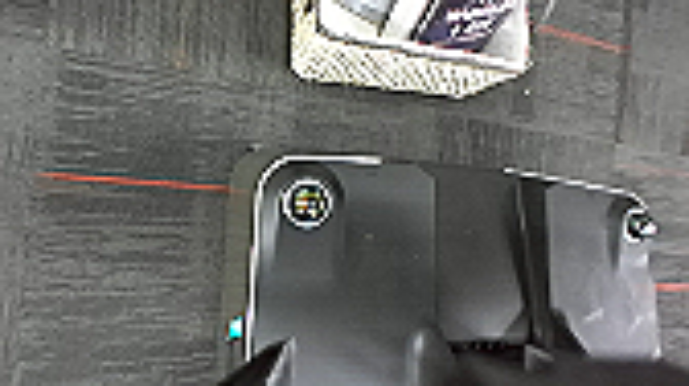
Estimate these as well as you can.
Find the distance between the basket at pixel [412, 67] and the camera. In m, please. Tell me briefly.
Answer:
Looking through the camera, the basket at pixel [412, 67] is about 0.63 meters away.
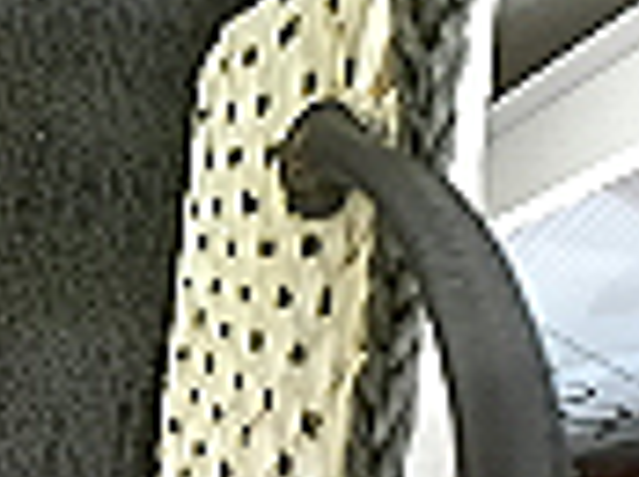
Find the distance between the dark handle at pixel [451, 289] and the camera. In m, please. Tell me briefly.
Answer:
Looking through the camera, the dark handle at pixel [451, 289] is about 0.10 meters away.
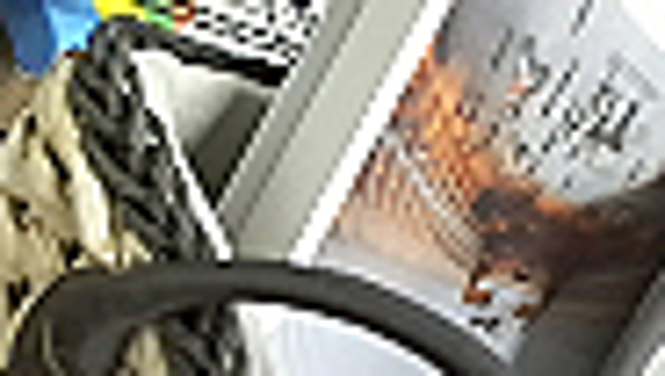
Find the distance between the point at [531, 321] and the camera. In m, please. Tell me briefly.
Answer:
Looking through the camera, the point at [531, 321] is about 0.23 meters away.
